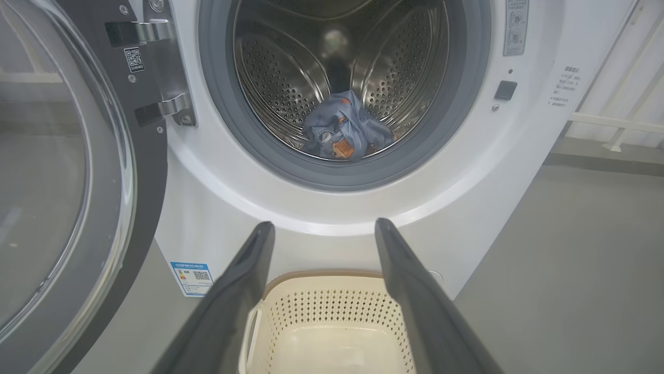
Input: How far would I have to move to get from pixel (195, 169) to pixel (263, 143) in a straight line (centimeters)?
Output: 9.5 cm or so.
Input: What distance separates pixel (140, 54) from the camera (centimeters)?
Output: 21.6 cm from the camera.
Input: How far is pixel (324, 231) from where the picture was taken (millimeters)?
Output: About 394 mm.
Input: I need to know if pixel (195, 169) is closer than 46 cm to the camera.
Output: Yes.
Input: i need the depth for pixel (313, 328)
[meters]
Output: Its depth is about 0.472 m.
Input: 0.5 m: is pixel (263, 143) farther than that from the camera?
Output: No.
